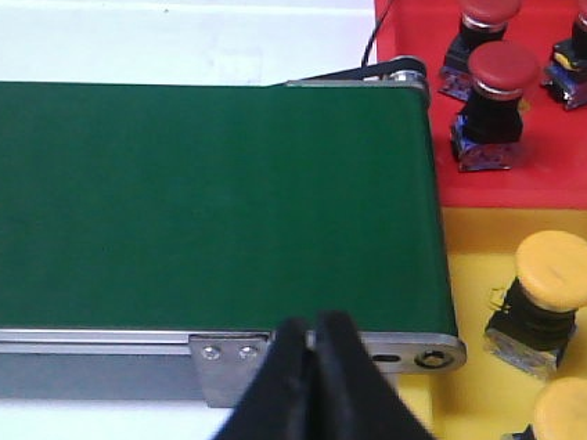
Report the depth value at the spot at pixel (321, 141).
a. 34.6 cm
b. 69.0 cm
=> a. 34.6 cm
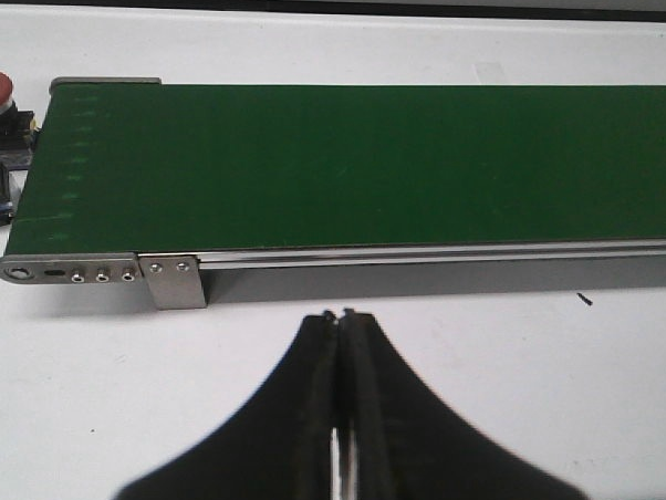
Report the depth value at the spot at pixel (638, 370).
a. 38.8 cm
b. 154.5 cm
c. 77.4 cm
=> a. 38.8 cm
